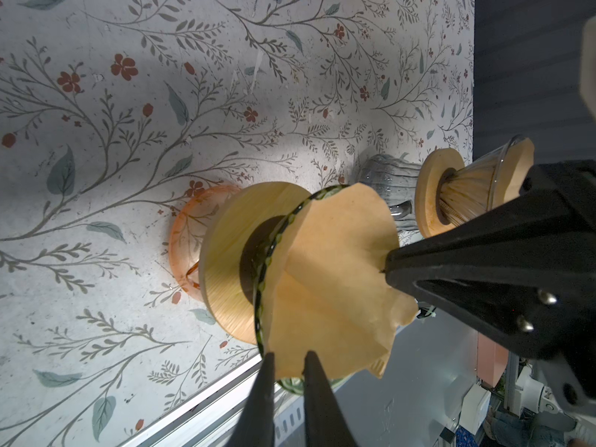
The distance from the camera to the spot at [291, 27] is 26 centimetres.
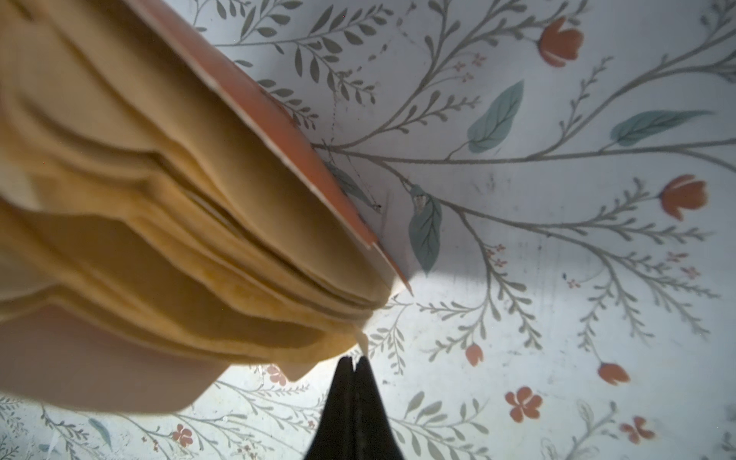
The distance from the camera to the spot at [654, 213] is 10 centimetres.
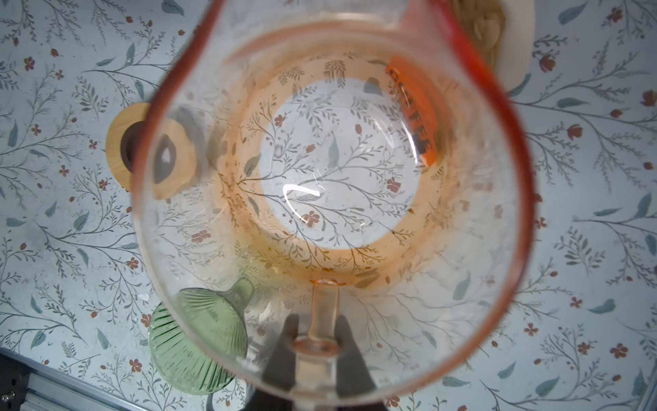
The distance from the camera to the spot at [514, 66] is 17 centimetres.
